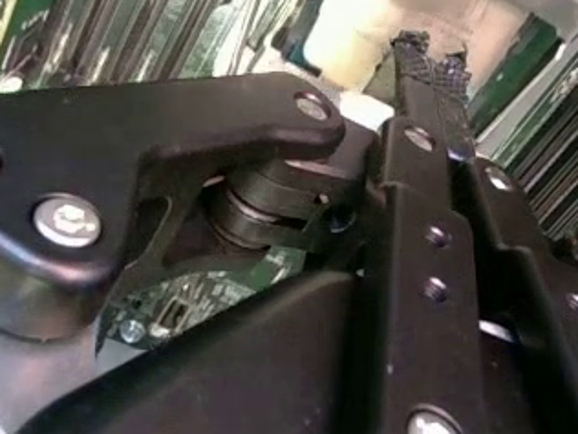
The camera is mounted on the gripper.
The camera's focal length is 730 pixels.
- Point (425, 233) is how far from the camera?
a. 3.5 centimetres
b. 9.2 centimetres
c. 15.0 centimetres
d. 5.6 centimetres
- b
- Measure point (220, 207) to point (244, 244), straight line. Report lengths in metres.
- 0.007 metres.
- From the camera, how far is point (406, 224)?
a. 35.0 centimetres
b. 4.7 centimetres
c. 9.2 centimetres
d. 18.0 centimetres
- c
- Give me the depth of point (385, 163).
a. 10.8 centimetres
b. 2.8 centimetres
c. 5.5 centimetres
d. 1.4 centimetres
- a
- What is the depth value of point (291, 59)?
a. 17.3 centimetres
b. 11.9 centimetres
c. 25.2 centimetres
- a
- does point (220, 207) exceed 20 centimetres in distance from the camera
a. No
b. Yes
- a
